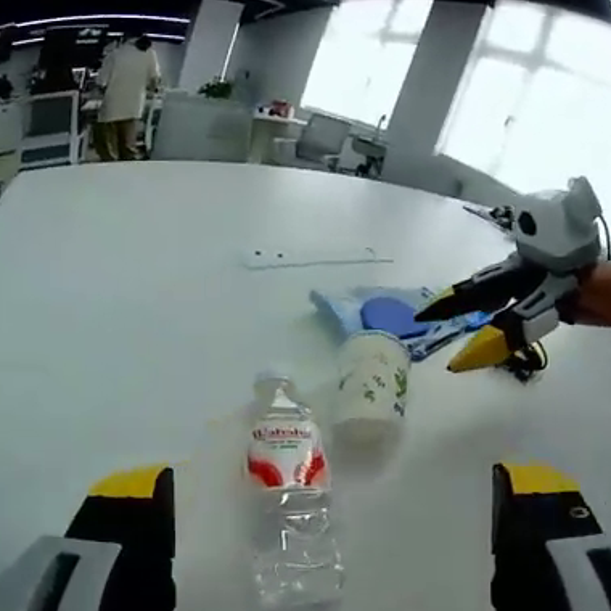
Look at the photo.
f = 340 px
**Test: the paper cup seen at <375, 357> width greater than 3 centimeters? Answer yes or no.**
yes

